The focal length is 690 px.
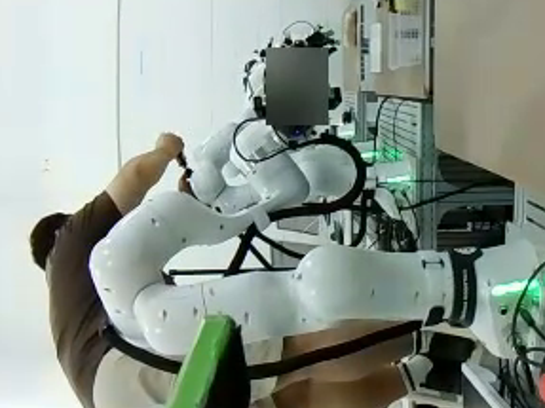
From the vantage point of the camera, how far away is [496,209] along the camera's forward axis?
6.666 feet

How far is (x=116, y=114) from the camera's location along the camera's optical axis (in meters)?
5.233

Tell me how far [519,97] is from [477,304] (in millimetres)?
391

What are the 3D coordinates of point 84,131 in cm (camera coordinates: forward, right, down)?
(520.7, -146.6, -52.8)

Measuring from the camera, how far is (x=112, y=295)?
1.095 meters

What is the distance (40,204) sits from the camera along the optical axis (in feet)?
17.133

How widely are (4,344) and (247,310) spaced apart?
4.849m

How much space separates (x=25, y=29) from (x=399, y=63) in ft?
12.353

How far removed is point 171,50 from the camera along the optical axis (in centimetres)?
523.9

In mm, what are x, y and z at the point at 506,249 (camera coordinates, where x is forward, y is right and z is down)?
(1076, 376, 78)

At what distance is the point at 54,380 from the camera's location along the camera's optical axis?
5.084 metres

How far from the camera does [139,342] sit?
1095 millimetres

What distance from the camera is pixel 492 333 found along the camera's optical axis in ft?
3.376

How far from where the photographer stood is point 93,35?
5.139 m

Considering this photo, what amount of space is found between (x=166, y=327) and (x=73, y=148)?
444.5 cm

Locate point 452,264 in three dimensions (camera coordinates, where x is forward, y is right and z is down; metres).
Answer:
(1.038, 0.275, 0.096)

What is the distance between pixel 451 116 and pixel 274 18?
14.501ft
